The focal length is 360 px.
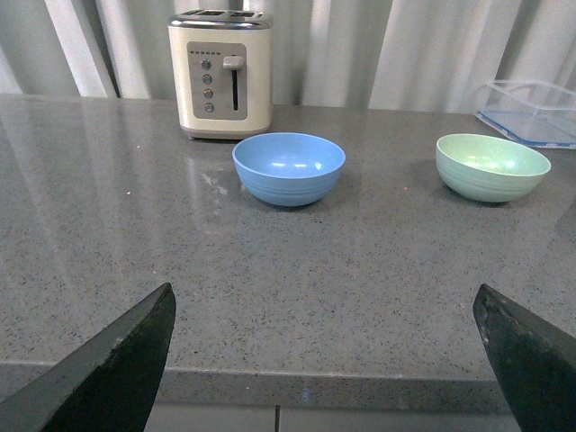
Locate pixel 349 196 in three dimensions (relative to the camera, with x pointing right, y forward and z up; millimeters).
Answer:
(80, 466, 32)

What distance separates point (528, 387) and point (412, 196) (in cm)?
41.1

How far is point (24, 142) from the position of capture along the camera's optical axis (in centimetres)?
58.8

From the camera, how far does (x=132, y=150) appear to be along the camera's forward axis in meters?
0.575

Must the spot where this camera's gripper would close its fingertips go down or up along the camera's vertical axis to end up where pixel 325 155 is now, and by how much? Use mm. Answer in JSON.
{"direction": "up", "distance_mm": 109}

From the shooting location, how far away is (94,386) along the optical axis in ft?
0.212

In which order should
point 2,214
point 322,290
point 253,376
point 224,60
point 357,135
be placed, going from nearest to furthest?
point 253,376 < point 322,290 < point 2,214 < point 224,60 < point 357,135

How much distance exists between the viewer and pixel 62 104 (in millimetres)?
788

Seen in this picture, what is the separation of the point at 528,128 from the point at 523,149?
20.6cm

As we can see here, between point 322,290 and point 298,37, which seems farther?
point 298,37

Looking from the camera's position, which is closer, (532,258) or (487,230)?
(532,258)

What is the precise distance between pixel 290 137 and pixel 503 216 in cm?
28.8

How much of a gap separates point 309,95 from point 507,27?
0.419m

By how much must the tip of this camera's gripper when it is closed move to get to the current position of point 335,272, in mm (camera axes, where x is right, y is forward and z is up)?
(36, 237, -26)

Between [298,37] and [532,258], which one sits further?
[298,37]

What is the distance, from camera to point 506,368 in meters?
0.087

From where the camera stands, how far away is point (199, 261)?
0.345 metres

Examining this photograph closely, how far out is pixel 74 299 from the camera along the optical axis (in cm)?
29.6

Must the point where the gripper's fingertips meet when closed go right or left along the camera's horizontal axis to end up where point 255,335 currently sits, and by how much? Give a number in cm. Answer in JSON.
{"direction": "left", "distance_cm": 3.4}

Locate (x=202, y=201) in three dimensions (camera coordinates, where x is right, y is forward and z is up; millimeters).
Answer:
(-105, 445, 25)

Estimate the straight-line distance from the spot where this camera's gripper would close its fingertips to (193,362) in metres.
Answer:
0.184

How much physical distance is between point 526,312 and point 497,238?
1.163ft

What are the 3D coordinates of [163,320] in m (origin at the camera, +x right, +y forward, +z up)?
(-0.031, 0.090, -0.025)

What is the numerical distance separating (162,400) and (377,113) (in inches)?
28.59

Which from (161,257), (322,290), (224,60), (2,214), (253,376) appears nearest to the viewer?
(253,376)

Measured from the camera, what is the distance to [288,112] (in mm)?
794

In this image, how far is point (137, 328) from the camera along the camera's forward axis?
0.257 ft
